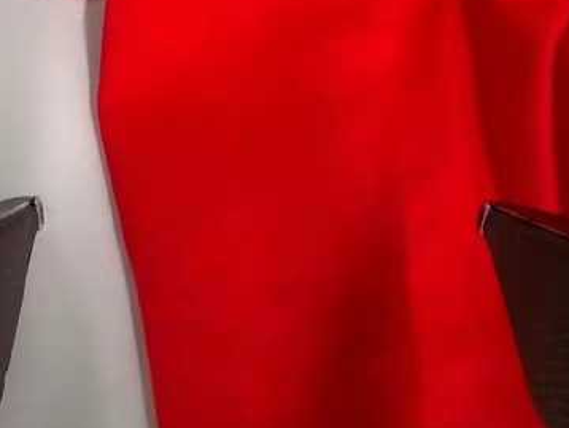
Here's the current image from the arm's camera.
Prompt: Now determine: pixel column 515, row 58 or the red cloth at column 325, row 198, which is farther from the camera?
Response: pixel column 515, row 58

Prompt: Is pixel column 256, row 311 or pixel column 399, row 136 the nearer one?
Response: pixel column 256, row 311

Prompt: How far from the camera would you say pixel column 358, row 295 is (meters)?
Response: 0.109

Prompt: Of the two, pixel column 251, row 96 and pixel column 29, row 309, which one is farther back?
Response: pixel column 251, row 96

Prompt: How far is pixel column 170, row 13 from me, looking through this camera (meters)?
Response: 0.108

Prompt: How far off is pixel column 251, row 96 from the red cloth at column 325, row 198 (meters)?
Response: 0.023

